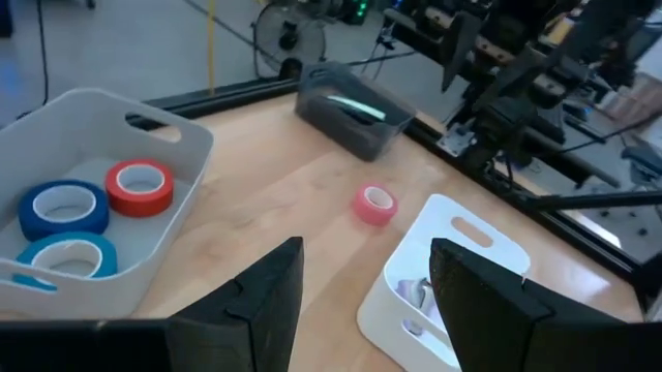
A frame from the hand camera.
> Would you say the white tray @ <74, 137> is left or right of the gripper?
Confirmed: left.
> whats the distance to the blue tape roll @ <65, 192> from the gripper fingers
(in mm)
Looks like 310 mm.
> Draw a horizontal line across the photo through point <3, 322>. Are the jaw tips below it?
No.
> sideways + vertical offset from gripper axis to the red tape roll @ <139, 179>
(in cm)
The alignment correction needed for the red tape roll @ <139, 179> in the tool frame is 21.1 cm to the left and 5.1 cm down.
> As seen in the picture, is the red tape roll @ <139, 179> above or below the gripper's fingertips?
The red tape roll @ <139, 179> appears above the gripper's fingertips in the picture.
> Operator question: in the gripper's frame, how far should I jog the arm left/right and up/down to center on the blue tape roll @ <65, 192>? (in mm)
Shift 249 mm to the left and 48 mm down.
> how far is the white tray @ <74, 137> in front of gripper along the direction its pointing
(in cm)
The white tray @ <74, 137>: 23.5 cm.
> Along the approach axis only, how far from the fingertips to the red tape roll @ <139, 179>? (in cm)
Approx. 22.8 cm.
